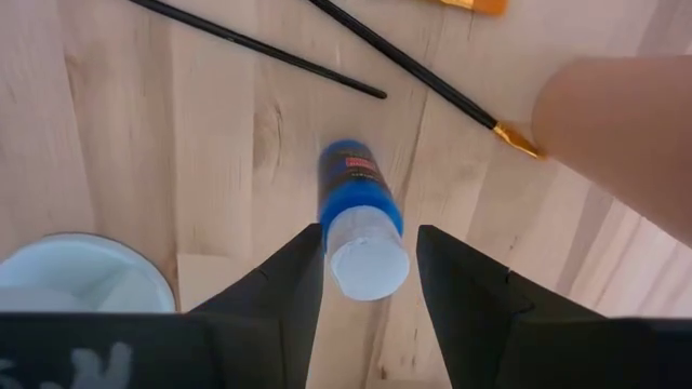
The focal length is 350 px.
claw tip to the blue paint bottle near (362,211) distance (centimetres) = 1.5
